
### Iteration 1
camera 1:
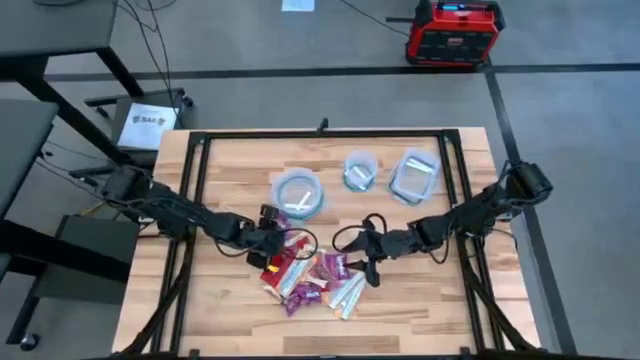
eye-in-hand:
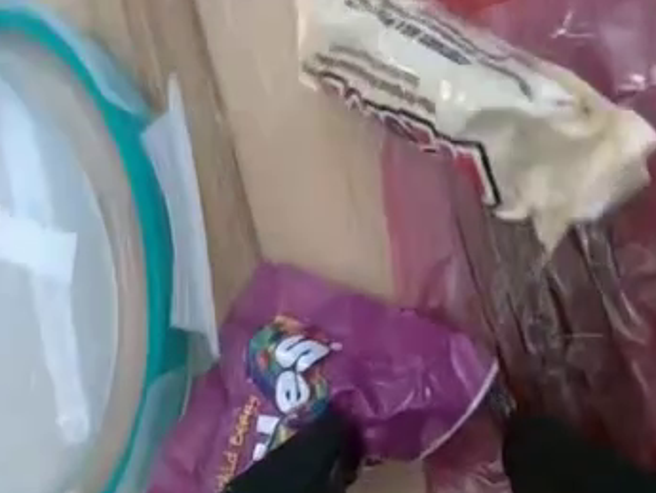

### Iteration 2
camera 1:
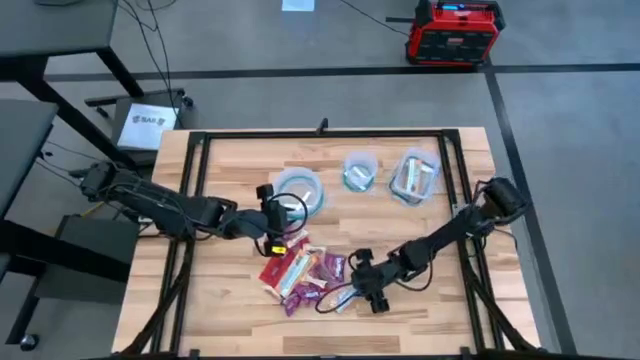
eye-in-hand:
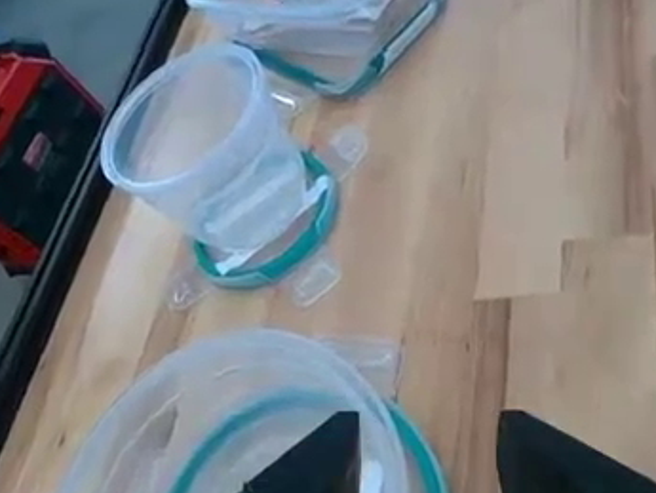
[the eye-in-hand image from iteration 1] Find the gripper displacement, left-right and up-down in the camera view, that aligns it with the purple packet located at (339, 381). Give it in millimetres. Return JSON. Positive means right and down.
{"right_mm": -18, "down_mm": -5}

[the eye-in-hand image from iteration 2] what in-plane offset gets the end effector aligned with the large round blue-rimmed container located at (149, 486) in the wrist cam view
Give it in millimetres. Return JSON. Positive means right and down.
{"right_mm": -145, "down_mm": 150}

